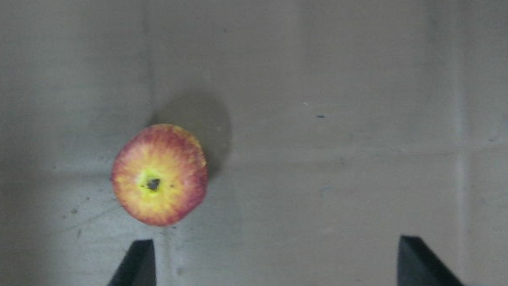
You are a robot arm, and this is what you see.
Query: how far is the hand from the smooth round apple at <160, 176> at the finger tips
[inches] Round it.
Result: 5 in.
